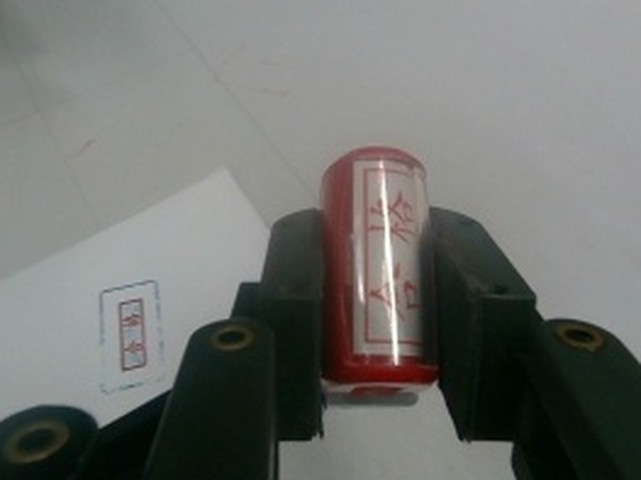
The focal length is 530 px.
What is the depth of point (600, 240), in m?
0.236
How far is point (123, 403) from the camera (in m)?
0.196
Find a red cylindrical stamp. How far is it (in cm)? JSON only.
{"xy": [378, 325], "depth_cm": 8.7}
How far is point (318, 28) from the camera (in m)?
0.321
